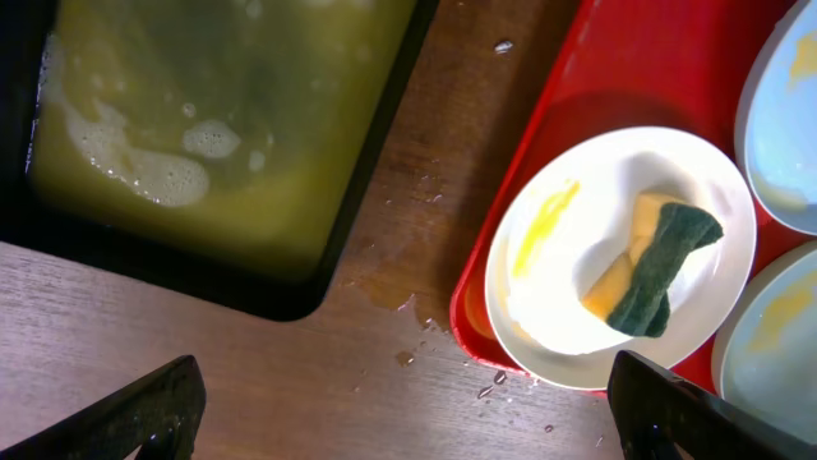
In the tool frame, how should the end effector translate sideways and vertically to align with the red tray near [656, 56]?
It's 15.2 cm to the right and 5.7 cm up.
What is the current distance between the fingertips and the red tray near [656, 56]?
I'd put it at 26.1 cm.
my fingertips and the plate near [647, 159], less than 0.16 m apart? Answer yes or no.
No
